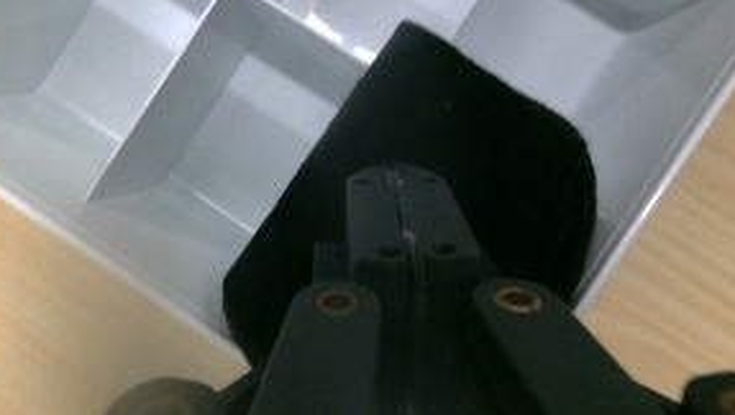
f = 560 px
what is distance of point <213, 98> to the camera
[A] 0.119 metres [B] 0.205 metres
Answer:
[B]
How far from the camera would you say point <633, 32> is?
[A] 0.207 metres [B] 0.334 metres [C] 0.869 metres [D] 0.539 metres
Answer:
[A]
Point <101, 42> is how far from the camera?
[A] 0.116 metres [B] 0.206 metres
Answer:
[B]
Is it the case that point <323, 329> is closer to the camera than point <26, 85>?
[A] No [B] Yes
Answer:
[B]
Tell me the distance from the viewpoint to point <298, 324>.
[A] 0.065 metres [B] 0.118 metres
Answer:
[A]
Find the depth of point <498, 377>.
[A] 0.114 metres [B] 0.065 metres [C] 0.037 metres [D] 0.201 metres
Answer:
[B]
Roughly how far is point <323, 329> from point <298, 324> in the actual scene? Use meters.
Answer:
0.003 metres
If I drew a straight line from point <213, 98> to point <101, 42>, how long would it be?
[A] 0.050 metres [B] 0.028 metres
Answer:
[A]
